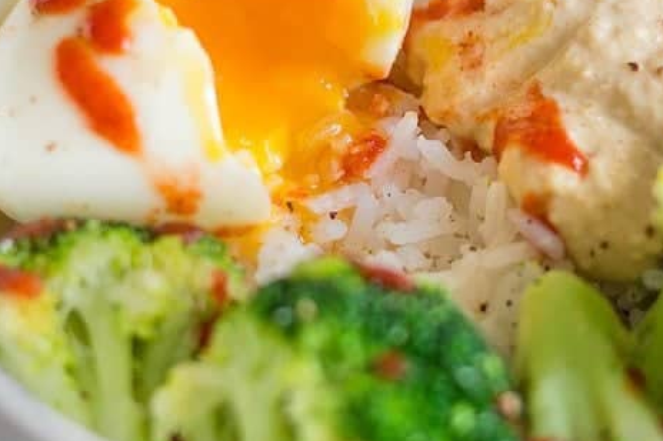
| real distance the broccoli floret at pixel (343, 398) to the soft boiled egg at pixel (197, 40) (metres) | 0.068 |
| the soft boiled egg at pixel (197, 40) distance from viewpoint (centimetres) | 27.0 |
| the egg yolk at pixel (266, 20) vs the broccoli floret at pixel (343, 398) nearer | broccoli floret |
